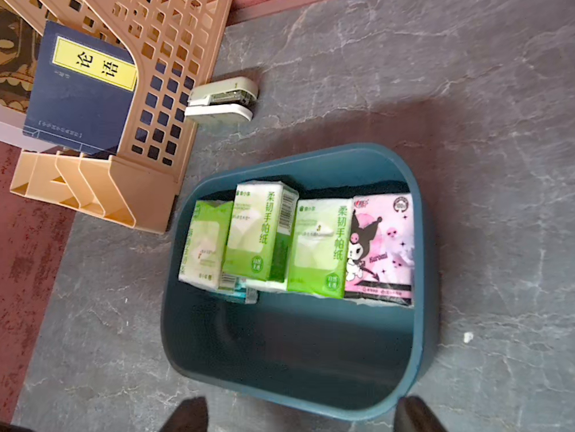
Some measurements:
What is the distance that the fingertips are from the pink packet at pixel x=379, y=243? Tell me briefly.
Around 0.189 meters to the pink packet at pixel x=379, y=243.

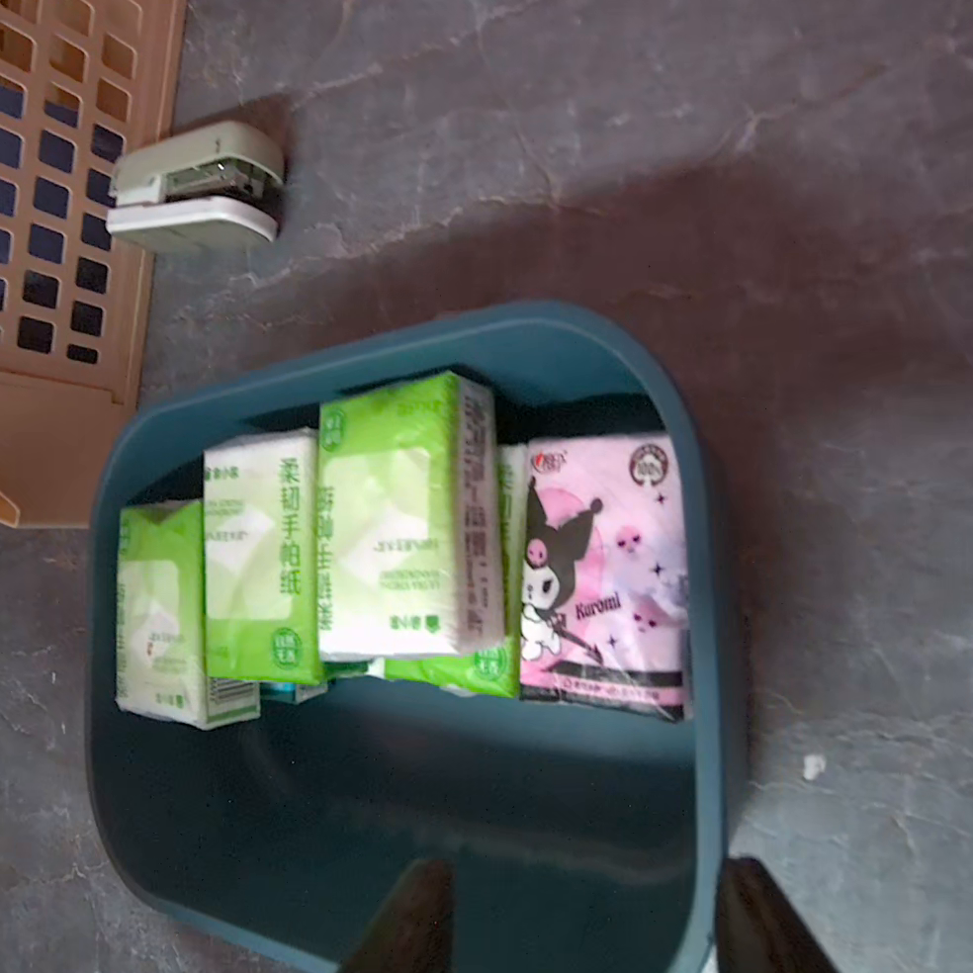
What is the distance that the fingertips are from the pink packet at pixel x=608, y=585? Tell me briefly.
Around 0.093 meters to the pink packet at pixel x=608, y=585.

